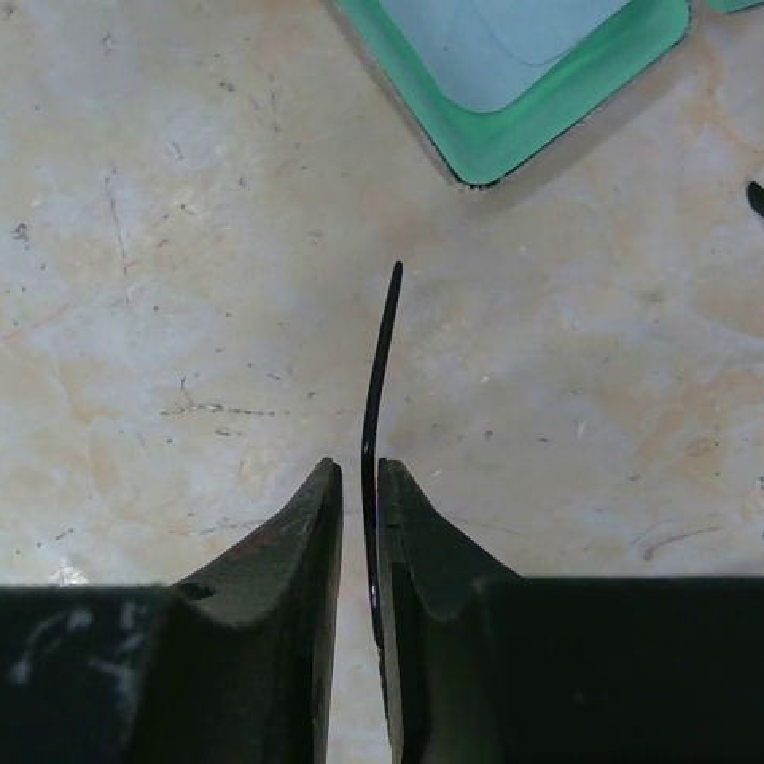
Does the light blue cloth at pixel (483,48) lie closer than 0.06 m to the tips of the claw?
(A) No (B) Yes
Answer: (A) No
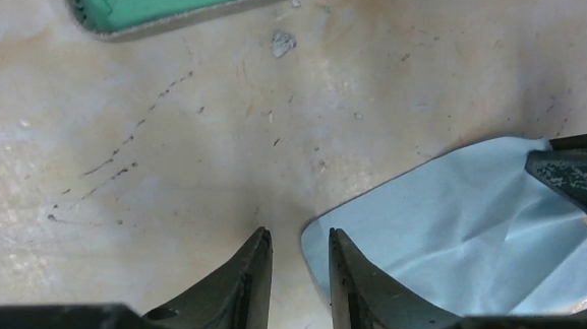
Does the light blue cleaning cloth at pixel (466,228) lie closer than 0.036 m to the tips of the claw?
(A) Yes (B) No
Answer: (B) No
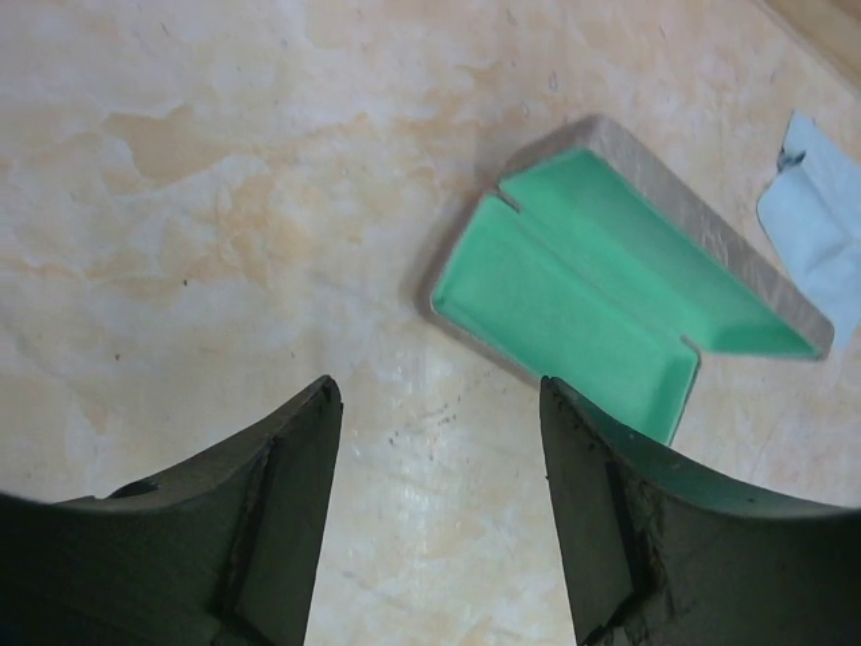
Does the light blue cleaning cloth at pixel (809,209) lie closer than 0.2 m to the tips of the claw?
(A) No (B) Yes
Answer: (A) No
